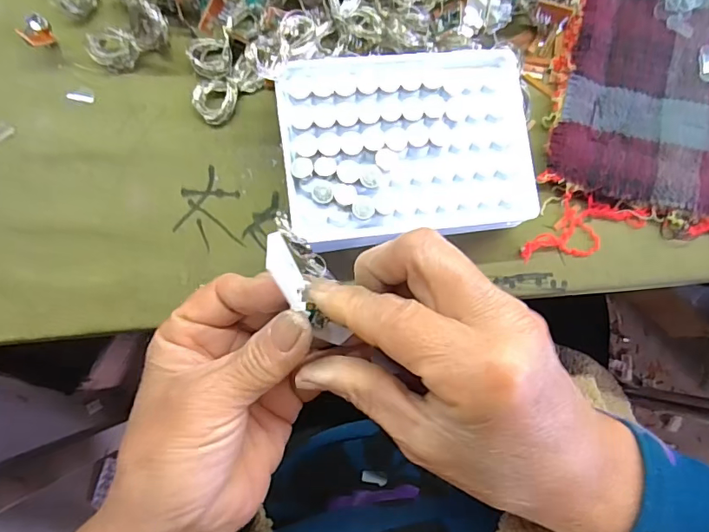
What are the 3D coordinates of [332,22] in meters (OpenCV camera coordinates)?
(-0.011, -0.131, 0.273)

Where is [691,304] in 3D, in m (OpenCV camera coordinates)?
(0.658, 0.074, 0.927)

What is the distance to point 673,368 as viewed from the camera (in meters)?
1.063

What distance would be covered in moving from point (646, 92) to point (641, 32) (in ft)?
0.123

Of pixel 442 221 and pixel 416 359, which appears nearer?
pixel 416 359

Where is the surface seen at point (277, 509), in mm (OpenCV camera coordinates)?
(-53, 168, 338)

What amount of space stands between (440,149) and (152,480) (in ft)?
0.663

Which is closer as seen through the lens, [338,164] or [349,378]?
[349,378]

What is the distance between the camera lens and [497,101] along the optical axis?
0.268 meters

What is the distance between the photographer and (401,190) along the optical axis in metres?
0.259

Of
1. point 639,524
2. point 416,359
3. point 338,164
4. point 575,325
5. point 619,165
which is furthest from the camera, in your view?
point 575,325

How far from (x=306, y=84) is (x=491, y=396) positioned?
181 millimetres

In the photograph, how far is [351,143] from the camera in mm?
252

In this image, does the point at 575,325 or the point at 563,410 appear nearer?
the point at 563,410

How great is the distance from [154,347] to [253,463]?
6.9 cm

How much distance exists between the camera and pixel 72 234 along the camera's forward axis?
270 millimetres

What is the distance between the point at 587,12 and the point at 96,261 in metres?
0.316

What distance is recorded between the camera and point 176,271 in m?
0.271

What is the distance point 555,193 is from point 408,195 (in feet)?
0.327

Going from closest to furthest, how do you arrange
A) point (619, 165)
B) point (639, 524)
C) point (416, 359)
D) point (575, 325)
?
point (416, 359), point (639, 524), point (619, 165), point (575, 325)

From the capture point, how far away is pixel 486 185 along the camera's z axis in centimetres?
26.2

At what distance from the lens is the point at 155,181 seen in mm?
277

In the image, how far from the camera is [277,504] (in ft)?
1.114
